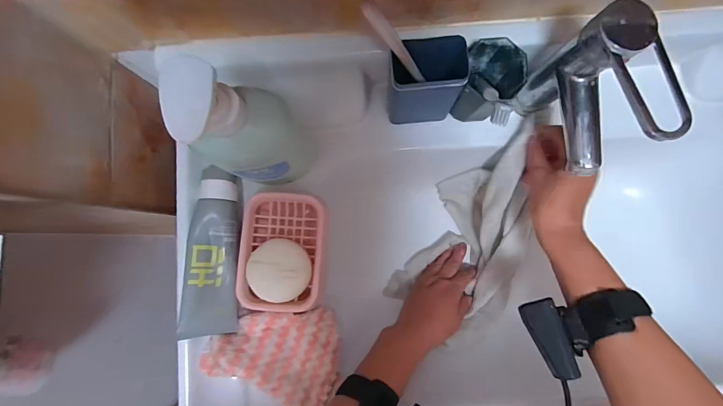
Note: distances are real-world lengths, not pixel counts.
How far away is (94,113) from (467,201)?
0.459 m

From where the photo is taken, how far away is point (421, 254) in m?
0.524

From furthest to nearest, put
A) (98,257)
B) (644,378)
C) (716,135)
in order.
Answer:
(98,257) → (716,135) → (644,378)

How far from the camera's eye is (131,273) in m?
0.637

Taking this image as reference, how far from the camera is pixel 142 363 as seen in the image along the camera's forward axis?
680 millimetres

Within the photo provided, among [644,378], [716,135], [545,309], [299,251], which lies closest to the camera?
[644,378]

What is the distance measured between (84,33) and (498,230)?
1.622 feet

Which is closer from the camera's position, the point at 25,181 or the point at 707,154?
the point at 25,181

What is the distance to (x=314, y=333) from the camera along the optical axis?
0.409m

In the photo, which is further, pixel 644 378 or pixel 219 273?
pixel 219 273

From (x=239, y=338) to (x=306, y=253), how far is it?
113mm

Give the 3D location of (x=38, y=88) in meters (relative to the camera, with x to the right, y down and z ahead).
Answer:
(-0.283, -0.101, 0.337)

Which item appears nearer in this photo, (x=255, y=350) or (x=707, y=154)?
(x=255, y=350)

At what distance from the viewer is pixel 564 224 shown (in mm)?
347

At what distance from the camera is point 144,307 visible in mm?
670

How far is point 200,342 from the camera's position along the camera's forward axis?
39.0 centimetres

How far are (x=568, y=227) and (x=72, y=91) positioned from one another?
490 millimetres

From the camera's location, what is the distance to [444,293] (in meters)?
0.463

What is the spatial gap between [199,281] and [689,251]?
1.918 feet

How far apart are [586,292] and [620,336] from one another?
0.133 ft

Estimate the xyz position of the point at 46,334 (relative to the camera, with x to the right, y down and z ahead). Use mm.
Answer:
(-392, 164, 484)

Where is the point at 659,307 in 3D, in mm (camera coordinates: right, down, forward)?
(394, 138, 464)

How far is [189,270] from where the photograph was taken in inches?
14.54
